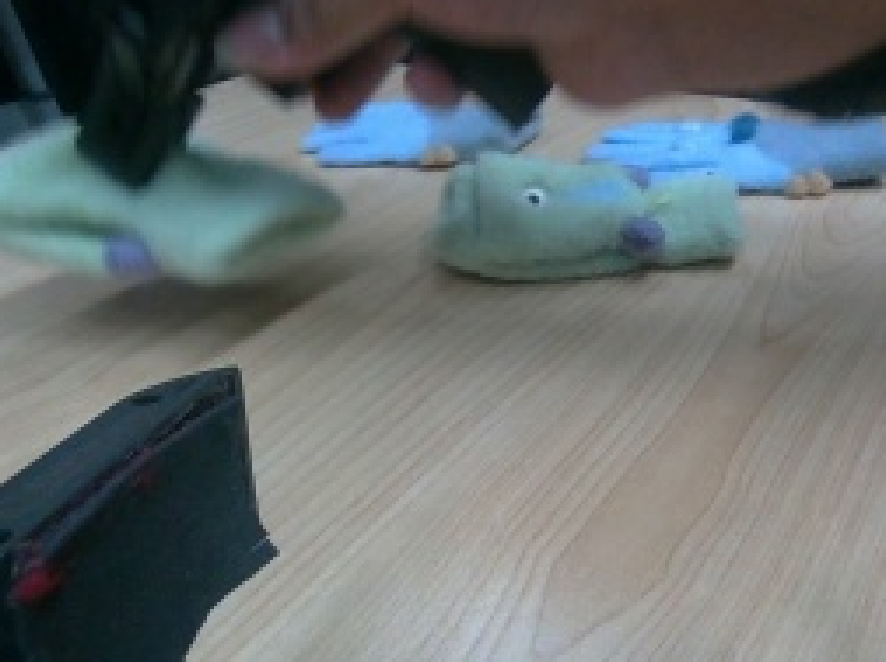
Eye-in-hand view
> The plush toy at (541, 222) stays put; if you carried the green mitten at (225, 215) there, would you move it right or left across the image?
Right.
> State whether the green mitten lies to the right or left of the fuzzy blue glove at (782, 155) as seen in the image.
Left.
